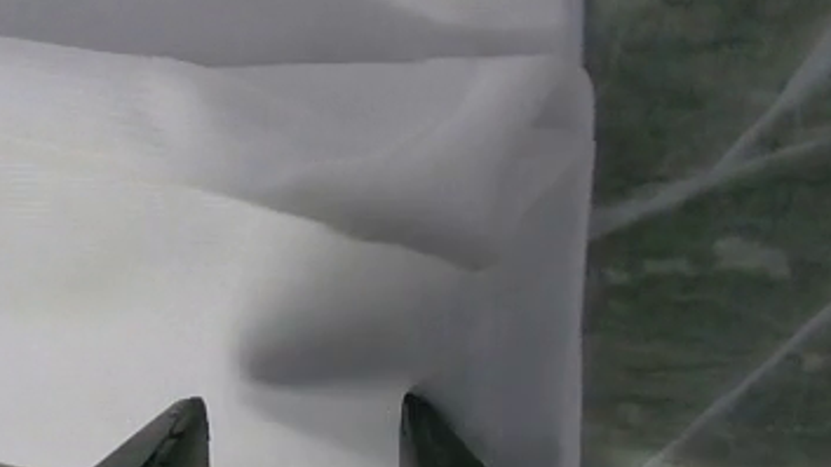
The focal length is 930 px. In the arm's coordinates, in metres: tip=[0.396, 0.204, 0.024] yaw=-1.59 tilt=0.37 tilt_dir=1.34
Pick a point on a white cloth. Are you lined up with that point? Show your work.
White cloth: pixel (29, 97)
Going straight down, the gripper lands at: (310, 400)
Offset right in the picture ~ -0.038 m
Offset up in the picture ~ 0.051 m
Picture right, in the arm's axes = (cos(yaw), sin(yaw)) = (cos(-1.59), sin(-1.59)) = (-0.019, -1.000)
Picture up, in the arm's axes = (-sin(yaw), cos(yaw)) = (1.000, -0.019)
Move = offset right * picture right + offset up * picture up = -0.038 * (-0.019, -1.000) + 0.051 * (1.000, -0.019) = (0.052, 0.037) m
Goal = tip + move = (0.396, 0.204) + (0.052, 0.037) = (0.448, 0.241) m
Distance to move = sqrt(0.052**2 + 0.037**2) = 0.064 m
Lined up (within 0.02 m)? 0.064 >= 0.02, so no
